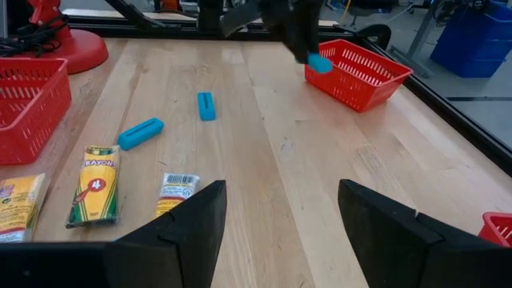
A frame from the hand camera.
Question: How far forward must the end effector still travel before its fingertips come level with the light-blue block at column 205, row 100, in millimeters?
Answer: 284

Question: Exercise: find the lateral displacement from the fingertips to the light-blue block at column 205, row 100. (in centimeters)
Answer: left 9

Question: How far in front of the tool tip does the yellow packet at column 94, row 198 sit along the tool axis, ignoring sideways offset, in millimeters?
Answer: 103

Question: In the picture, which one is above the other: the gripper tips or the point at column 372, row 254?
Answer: the gripper tips

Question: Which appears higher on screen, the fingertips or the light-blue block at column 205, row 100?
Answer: the light-blue block at column 205, row 100

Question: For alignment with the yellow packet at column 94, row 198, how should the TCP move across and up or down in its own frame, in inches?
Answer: left 6 / down 3

